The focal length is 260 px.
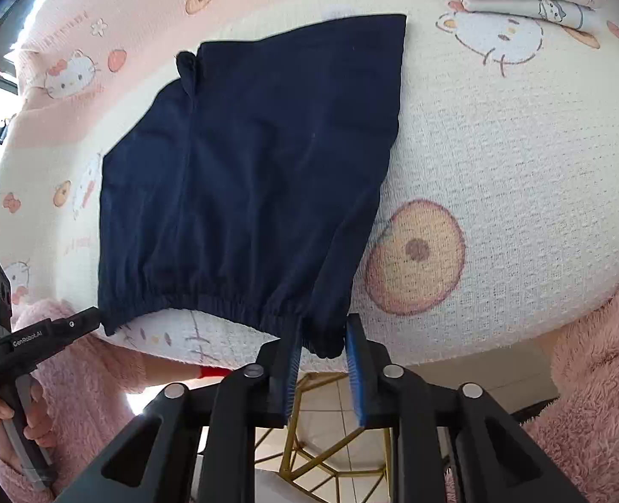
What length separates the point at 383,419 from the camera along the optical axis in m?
0.062

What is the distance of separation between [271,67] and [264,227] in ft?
0.455

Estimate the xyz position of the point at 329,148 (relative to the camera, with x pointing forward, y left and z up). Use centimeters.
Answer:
(15.0, -1.1, 6.2)

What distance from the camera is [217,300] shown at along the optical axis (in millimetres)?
158

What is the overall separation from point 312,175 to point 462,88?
0.122 meters

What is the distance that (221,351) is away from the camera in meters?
0.164

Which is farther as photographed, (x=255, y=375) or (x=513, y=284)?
(x=513, y=284)

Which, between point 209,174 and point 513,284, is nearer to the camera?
point 513,284

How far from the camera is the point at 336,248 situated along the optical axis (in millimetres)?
130

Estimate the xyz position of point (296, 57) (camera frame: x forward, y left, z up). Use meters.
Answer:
(0.169, 0.012, 0.157)

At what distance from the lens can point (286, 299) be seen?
5.60 inches

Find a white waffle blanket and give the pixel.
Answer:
[513,168]

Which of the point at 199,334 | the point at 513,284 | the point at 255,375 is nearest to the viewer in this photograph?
the point at 255,375

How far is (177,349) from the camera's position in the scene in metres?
0.179

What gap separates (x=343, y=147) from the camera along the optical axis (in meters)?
0.148

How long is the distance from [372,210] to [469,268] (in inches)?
2.44

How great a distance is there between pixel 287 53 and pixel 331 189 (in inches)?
5.40

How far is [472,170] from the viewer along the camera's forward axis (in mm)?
125
